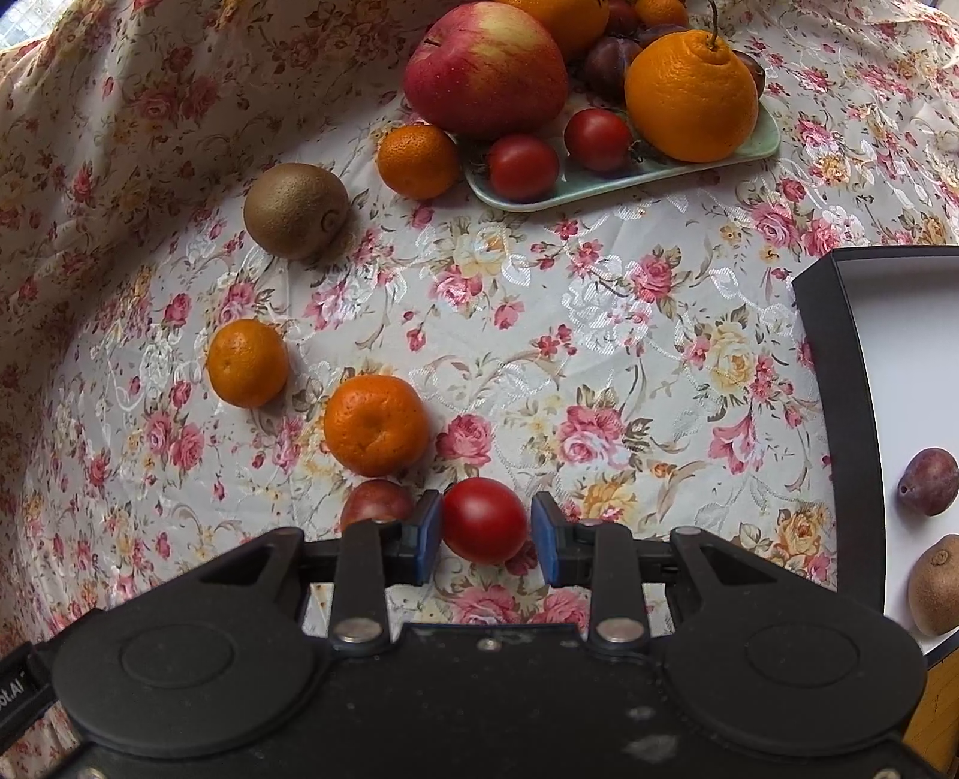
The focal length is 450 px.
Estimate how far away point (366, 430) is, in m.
0.168
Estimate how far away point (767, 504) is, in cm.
17.1
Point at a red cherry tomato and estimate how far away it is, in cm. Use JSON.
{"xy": [485, 521], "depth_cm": 16.0}
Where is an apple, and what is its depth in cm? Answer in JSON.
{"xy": [485, 69], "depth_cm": 15.2}
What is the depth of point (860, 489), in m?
0.141
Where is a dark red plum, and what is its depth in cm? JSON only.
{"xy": [374, 503], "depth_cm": 16.7}
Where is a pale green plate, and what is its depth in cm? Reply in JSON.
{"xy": [629, 180], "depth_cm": 19.2}
